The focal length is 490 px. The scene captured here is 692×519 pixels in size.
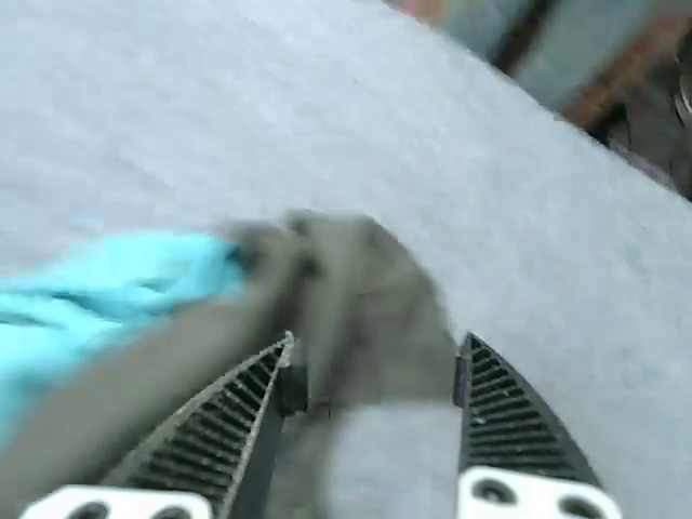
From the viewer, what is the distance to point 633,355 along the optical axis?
0.307 m

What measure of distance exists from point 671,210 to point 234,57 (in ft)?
1.023

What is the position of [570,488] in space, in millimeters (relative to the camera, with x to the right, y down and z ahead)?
(35, 35, 74)

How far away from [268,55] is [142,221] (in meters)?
0.138

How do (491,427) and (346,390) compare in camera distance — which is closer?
(491,427)

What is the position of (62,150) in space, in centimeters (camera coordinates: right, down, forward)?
(-16.6, -6.4, 30.1)

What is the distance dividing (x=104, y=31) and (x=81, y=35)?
1.4cm

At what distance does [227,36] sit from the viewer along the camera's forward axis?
330 mm

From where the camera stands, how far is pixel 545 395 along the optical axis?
11.59 inches

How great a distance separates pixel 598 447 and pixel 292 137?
26.4 cm

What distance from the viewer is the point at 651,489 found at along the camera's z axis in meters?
0.288

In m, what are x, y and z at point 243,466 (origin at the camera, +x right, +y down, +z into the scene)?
(-0.016, 0.036, 0.085)

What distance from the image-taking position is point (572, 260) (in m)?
0.317

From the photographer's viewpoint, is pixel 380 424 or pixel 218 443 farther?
pixel 380 424

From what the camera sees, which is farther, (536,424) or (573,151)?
(573,151)

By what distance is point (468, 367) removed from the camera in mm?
114

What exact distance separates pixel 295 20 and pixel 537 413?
1.039 ft

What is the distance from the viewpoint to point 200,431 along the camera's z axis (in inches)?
3.63

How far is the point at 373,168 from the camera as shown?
0.319 metres

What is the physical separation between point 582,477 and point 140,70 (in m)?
0.329

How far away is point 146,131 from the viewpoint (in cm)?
30.9
